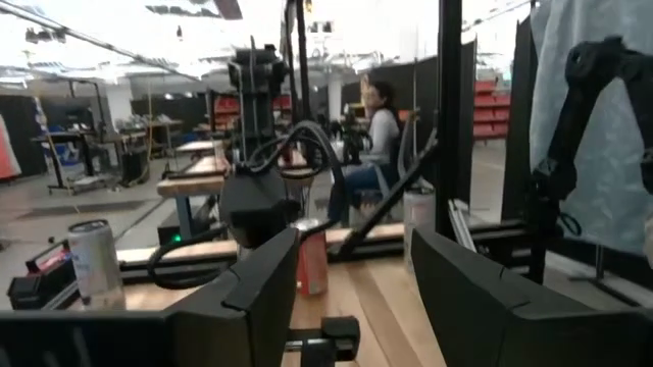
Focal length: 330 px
**Along the line the hand is pointing, how far ahead of the fingertips does the can located at <310, 262> lie?**
373 millimetres

**Operator question: how far should I jog the arm left/right and up/down to center on the can located at <310, 262>?**
left by 41 millimetres and down by 248 millimetres

